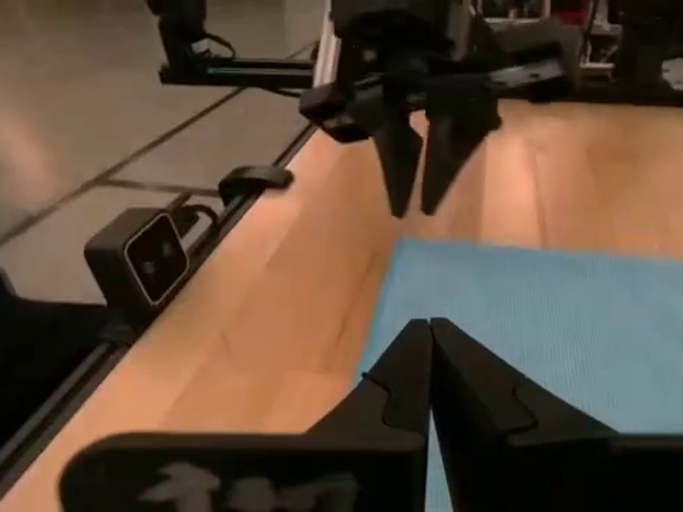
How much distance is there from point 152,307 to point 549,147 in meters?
0.38

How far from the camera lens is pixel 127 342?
0.26 meters

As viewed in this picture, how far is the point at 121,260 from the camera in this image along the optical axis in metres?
0.25

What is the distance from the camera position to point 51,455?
0.698 ft

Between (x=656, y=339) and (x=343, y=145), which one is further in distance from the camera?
(x=343, y=145)

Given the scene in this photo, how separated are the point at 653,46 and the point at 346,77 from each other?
415 millimetres

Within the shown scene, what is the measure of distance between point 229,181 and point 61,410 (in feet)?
0.74

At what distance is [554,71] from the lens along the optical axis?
250mm

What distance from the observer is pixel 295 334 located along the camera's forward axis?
260 millimetres

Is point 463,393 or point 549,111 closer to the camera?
point 463,393

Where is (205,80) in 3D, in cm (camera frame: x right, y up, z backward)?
(-18.8, 24.5, -66.0)

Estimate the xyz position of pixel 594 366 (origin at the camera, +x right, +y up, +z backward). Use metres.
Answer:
(0.129, -0.056, -0.225)

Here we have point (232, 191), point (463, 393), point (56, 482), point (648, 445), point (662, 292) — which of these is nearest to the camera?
point (648, 445)

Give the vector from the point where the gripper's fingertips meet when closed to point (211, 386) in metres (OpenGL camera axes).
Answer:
(-0.085, -0.046, -0.129)

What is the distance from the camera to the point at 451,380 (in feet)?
0.26

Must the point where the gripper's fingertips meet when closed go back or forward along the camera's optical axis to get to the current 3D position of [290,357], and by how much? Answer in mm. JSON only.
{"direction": "forward", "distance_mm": 139}

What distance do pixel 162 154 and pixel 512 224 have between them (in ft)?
6.81

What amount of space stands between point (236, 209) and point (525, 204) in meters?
0.23

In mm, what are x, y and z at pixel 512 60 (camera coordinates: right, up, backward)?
(98, 112, -256)

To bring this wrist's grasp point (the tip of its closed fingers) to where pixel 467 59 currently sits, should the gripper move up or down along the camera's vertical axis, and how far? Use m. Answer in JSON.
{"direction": "up", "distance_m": 0.134}

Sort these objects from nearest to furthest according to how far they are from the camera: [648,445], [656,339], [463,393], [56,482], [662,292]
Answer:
[648,445] → [463,393] → [56,482] → [656,339] → [662,292]

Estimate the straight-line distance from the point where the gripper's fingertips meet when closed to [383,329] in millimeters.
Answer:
152

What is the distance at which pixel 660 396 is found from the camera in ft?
0.68

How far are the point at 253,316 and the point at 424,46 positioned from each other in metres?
0.19

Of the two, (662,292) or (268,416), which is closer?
(268,416)

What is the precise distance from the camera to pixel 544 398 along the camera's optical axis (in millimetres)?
64

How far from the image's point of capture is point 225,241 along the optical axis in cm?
34.0
